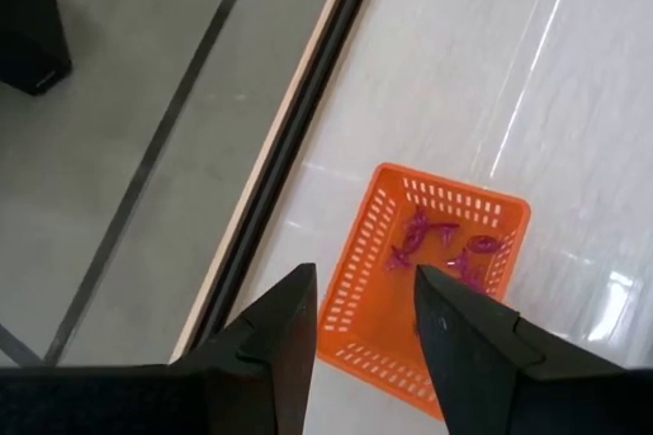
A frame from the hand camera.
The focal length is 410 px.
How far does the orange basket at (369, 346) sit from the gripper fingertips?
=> 24.4 centimeters
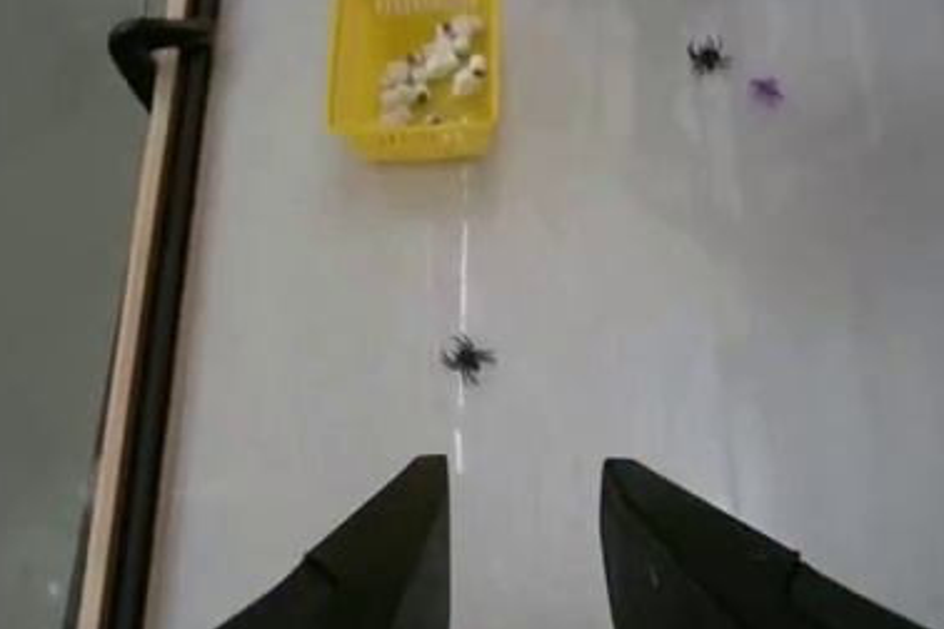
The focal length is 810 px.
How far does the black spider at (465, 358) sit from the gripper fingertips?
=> 41.0 centimeters
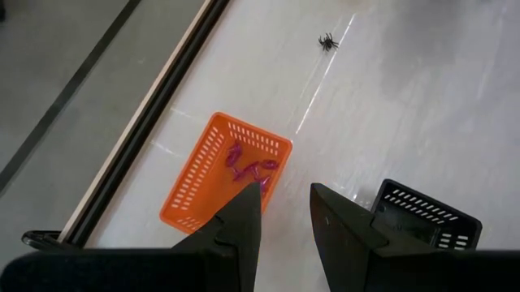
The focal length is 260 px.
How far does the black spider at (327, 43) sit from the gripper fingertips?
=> 38.2 centimeters
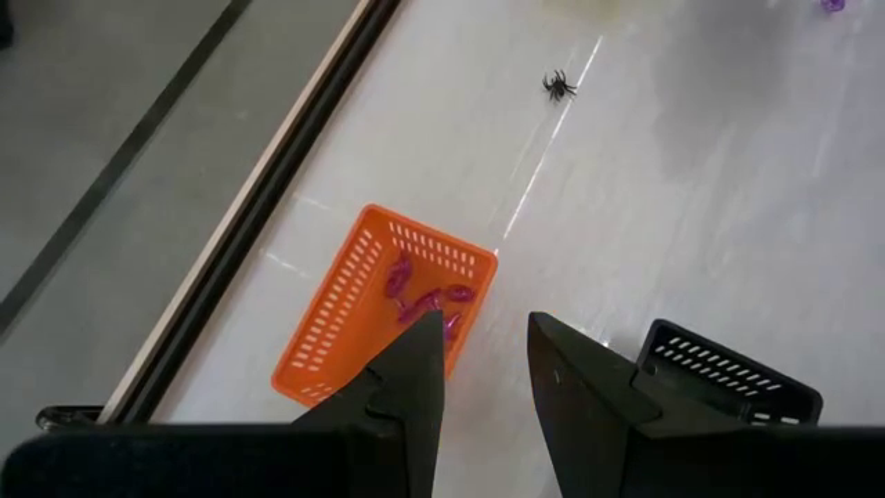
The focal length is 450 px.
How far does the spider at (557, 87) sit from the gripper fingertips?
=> 38.0 centimeters
